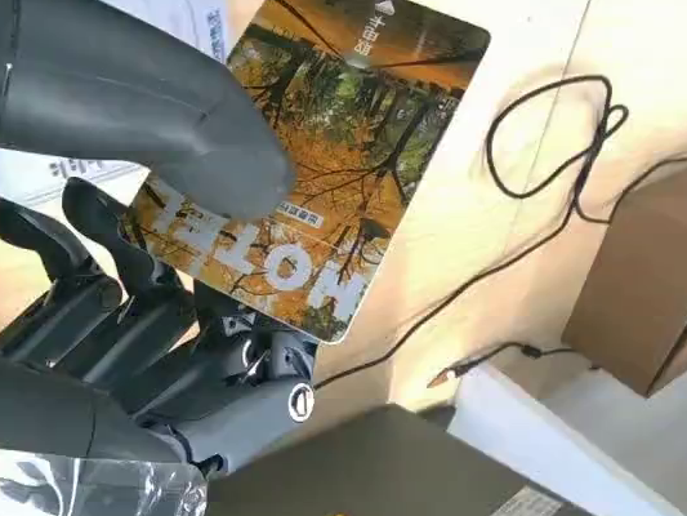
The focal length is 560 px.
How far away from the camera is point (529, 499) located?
1.386ft

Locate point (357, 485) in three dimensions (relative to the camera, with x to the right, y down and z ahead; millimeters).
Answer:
(11, 183, 446)

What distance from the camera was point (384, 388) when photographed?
55.5 cm

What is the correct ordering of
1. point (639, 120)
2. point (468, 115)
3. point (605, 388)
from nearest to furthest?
1. point (468, 115)
2. point (639, 120)
3. point (605, 388)

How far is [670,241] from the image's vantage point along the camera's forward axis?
0.618 meters

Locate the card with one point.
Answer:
(331, 159)

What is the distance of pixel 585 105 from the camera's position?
51.1 cm

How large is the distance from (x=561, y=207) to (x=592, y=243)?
11.2cm

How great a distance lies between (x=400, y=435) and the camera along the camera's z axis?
0.511 meters

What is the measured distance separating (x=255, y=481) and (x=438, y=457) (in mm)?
156

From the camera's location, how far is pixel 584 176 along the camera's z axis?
0.561 m

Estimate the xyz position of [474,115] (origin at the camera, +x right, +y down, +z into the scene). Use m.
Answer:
(0.094, -0.104, 0.426)

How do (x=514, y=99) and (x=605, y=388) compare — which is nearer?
(x=514, y=99)

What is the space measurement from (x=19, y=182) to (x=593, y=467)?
0.531 meters

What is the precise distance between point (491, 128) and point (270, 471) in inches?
13.08

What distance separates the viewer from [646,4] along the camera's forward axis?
484mm

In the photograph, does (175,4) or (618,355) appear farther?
(618,355)

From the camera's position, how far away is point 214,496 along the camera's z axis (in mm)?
440
